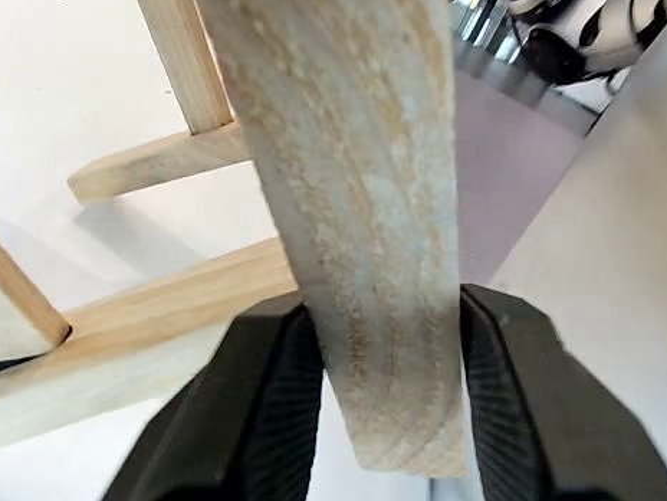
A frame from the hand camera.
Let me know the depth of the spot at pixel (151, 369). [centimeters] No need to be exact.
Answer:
The camera is 12cm from the spot at pixel (151, 369).
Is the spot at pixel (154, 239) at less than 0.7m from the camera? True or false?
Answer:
true
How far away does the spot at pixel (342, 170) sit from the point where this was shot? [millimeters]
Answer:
That's 68mm.
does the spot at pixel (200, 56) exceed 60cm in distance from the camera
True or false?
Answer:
false
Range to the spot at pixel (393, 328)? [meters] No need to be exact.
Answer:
Maybe 0.08m.
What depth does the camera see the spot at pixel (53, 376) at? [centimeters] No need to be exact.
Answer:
I'd say 12cm.
